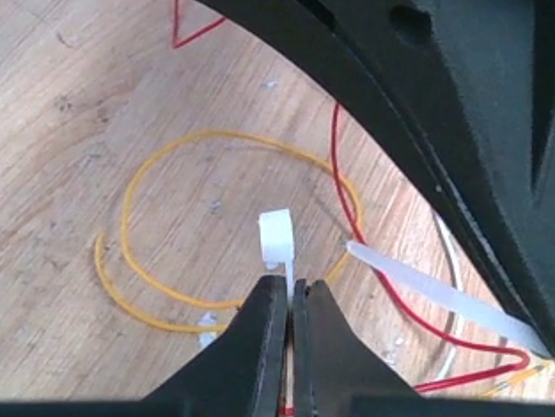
**Question:** Camera-to-spot at (x=406, y=311) range? In centimetres, please.
**Answer:** Around 24.3 cm

**Question:** From this vantage point, how far off is the spot at (x=36, y=267)? In centimetres, please.
**Answer:** Around 25.9 cm

**Question:** is the spot at (x=187, y=334) further away than 30 cm from cam
(Y/N)
**Answer:** N

